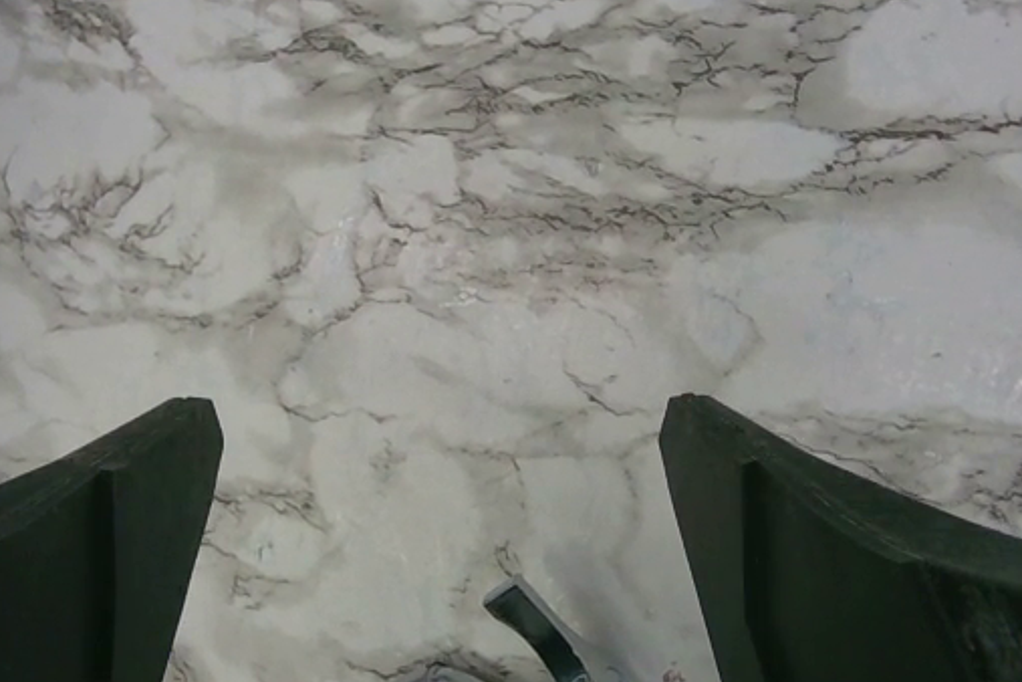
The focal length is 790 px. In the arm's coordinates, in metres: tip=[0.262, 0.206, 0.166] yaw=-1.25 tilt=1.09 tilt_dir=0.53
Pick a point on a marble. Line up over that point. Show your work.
Marble: at (436, 148)
Going straight down, the gripper lands at: (605, 436)
Gap right in the picture ≈ -0.064 m
Gap up in the picture ≈ 0.118 m
Picture right, in the arm's axes = (cos(yaw), sin(yaw)) = (cos(-1.25), sin(-1.25)) = (0.315, -0.949)
Picture up, in the arm's axes = (-sin(yaw), cos(yaw)) = (0.949, 0.315)
Move = gap right × picture right + gap up × picture up = -0.064 × (0.315, -0.949) + 0.118 × (0.949, 0.315) = (0.092, 0.098) m
Goal = tip + move = (0.262, 0.206) + (0.092, 0.098) = (0.354, 0.304) m
Length of the move = √(0.092² + 0.098²) = 0.134 m
Lined up before the move (within 0.02 m)? 0.134 ≥ 0.02, so no
